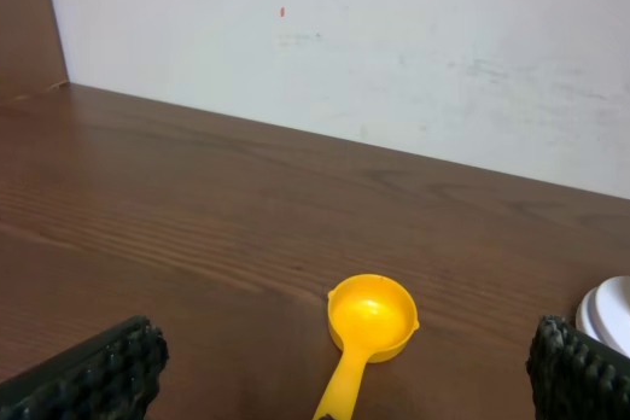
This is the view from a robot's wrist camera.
How far forward is the bright yellow scoop at pixel (371,307), measured from the fingertips along where the gripper points? Report lengths in centimetres. Leave out the unit.
17.2
In this wrist-cam shot, is the white scale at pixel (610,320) on the left or the right side of the fingers?
right
find the forward offset of the white scale from the fingertips along the tool axis
Report lengths in centimetres. Leave out the unit.
15.7
If the gripper were to line up with the bright yellow scoop at pixel (371,307), would it shift left or right?
right
